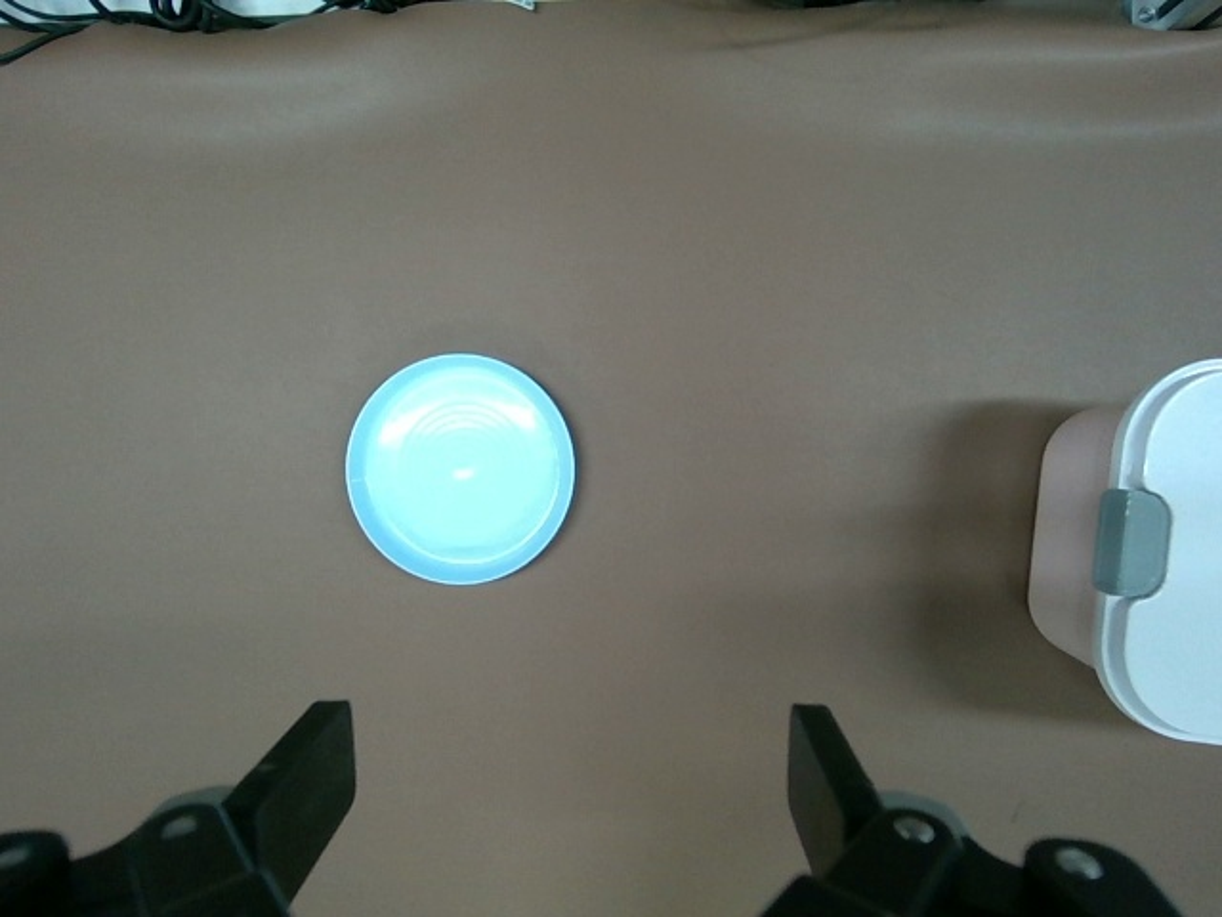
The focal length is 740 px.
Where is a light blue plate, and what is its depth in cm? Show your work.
Location: (461, 447)
Opposite edges: (460, 354), (460, 583)
Size in pixels = 583 - 354 = 229 px
Actual size ≈ 18.5 cm
Depth = focal length · actual size / size in pixels = 740 · 18.5 / 229 = 59.8 cm
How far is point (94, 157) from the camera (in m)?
0.61
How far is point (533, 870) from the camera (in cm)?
61.7
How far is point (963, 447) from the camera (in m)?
0.60
